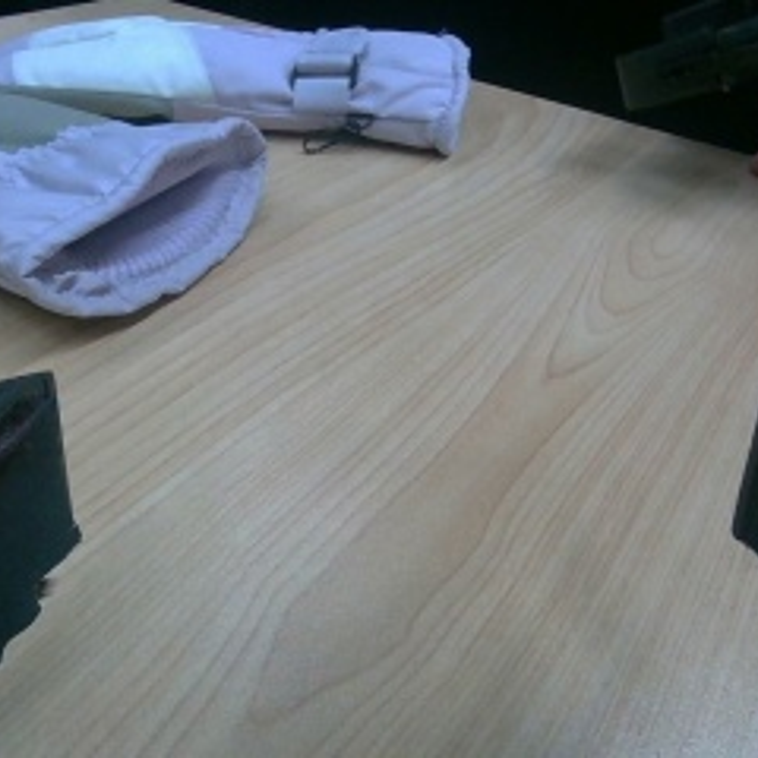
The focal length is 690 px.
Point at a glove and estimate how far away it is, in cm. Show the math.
Location: (143, 67)
Edges: (1, 46), (466, 96)
Apparent span = sqrt((466 - 1)^2 + (96 - 46)^2) = 468 px
True span ≈ 22.5 cm
Distance = focal length * true span / apparent span = 690 * 22.5 / 468 = 33.2 cm
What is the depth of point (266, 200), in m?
0.28
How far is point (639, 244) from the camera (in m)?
0.28
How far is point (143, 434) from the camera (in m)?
0.18
